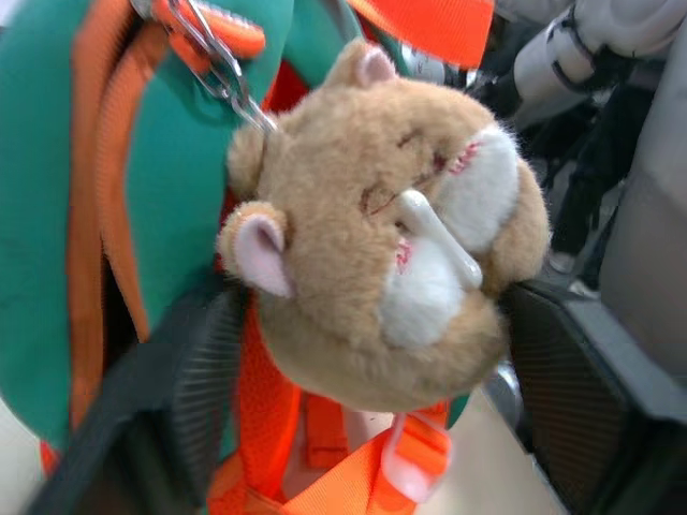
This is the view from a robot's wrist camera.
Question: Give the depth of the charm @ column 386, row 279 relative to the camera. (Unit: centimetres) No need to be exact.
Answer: It's about 9 centimetres away.

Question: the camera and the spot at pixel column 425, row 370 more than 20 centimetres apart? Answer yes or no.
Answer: No.

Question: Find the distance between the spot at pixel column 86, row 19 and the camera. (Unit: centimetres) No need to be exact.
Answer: Somewhere near 9 centimetres.

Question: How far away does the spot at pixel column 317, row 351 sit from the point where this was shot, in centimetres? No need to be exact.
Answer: About 9 centimetres from the camera.

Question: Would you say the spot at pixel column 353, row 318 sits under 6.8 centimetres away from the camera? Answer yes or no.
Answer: No.

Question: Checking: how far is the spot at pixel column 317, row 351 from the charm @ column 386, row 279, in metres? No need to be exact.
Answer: roughly 0.02 metres

